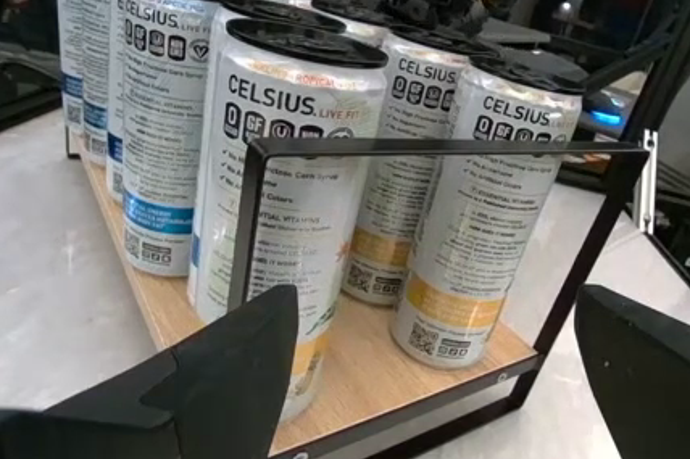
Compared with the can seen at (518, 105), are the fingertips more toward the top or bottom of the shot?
bottom
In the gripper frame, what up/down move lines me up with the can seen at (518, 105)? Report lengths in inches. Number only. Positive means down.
-1.0
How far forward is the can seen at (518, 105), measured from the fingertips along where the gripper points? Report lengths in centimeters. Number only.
12.1
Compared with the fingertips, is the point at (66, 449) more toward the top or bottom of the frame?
bottom
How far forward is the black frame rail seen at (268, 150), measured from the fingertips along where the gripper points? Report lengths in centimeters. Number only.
4.3
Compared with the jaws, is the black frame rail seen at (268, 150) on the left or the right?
left
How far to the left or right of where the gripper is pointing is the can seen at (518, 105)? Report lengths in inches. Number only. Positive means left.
-1.7
